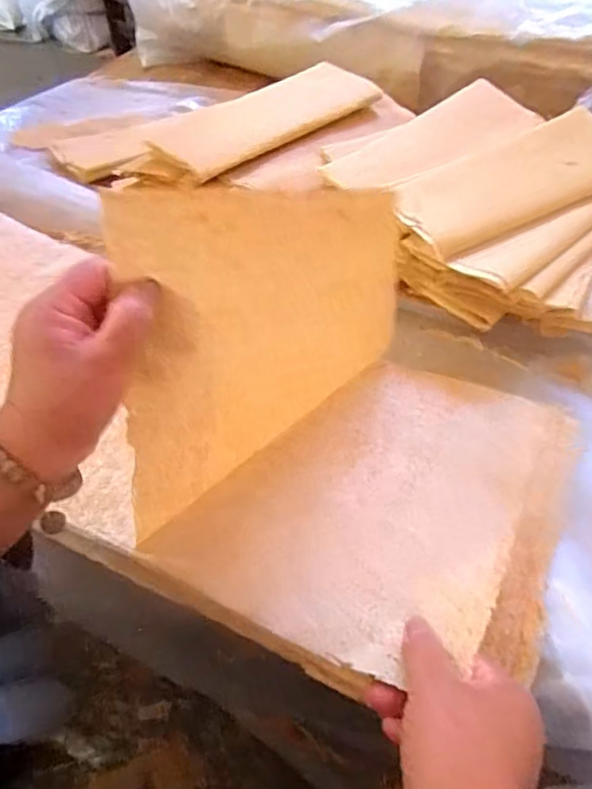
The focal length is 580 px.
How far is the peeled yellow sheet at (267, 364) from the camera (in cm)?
43.8
